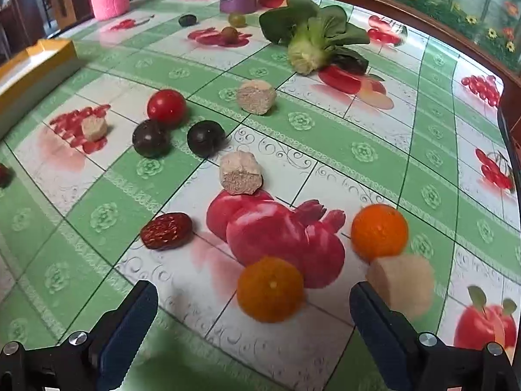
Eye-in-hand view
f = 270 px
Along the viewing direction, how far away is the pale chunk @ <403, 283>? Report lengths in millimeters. Estimated at 109mm.
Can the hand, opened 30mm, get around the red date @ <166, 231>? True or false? true
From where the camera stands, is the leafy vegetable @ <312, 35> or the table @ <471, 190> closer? The table, by the look of it.
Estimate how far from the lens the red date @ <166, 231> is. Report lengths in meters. Maybe 0.138m.
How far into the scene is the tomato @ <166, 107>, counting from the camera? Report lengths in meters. It's roughly 0.175m from the lens.
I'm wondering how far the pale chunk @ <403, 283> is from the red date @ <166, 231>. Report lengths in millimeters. About 124mm, straight-line.
